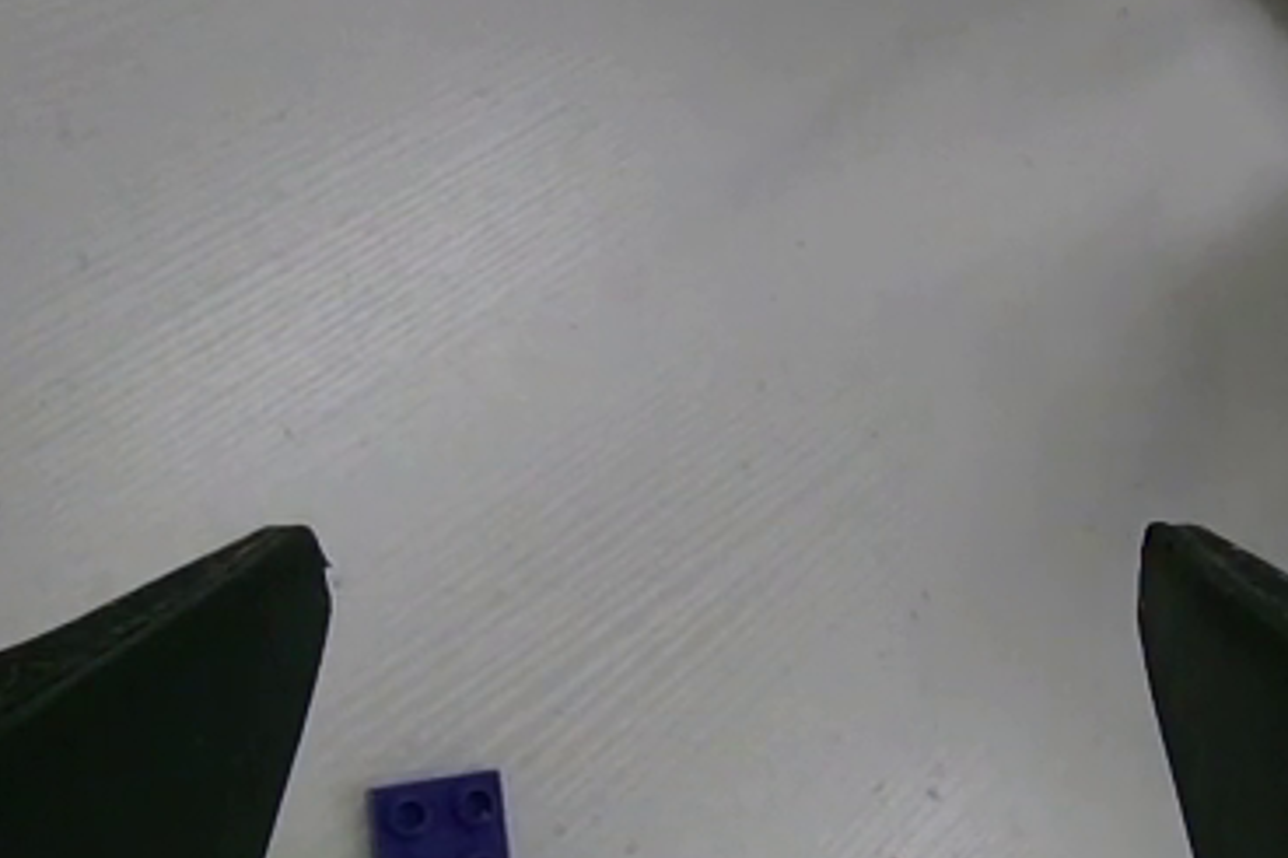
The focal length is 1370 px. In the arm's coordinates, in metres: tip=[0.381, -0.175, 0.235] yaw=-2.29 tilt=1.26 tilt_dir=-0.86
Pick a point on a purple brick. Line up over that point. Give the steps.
Purple brick: pixel (435, 831)
Where the gripper would land: (400, 743)
Gap right in the picture ≈ 0.009 m
Gap up in the picture ≈ -0.021 m
Picture right, in the arm's axes = (cos(yaw), sin(yaw)) = (cos(-2.29), sin(-2.29)) = (-0.659, -0.752)
Picture up, in the arm's axes = (-sin(yaw), cos(yaw)) = (0.752, -0.659)
Move = gap right × picture right + gap up × picture up = 0.009 × (-0.659, -0.752) + (-0.021) × (0.752, -0.659) = (-0.022, 0.007) m
Goal = tip + move = (0.381, -0.175) + (-0.022, 0.007) = (0.359, -0.168) m
Distance to move = √((-0.022)² + 0.007²) = 0.023 m
Lined up already (within 0.02 m)? 0.023 ≥ 0.02, so no
